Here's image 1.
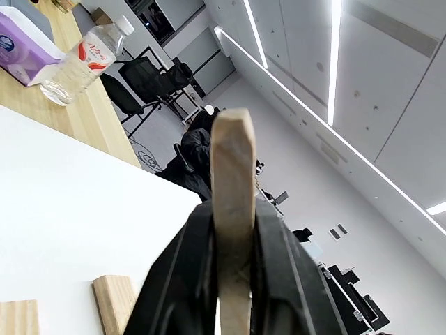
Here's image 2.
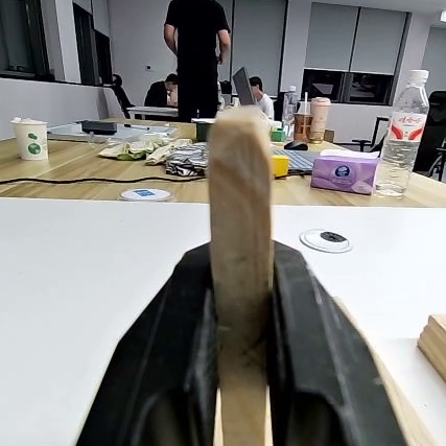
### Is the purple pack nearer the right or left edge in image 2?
right

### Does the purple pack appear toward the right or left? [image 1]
left

